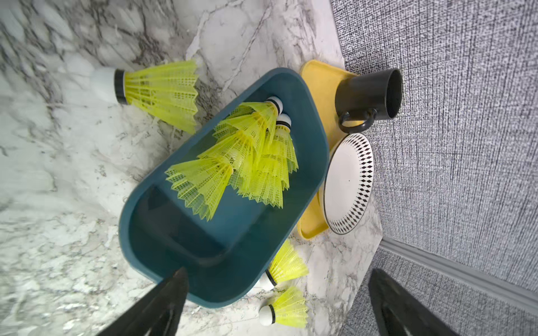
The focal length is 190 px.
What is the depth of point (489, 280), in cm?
54.5
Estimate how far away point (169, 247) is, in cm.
21.2
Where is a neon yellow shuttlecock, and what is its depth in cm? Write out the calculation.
Position in the image: (286, 312)
Endpoints: (267, 305), (307, 307)
Size in pixels = √((307 - 267)² + (307 - 305)²) = 40 px
Actual size ≈ 7.0 cm
Depth = focal length · actual size / size in pixels = 190 · 7.0 / 40 = 33.2 cm
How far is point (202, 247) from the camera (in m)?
0.240
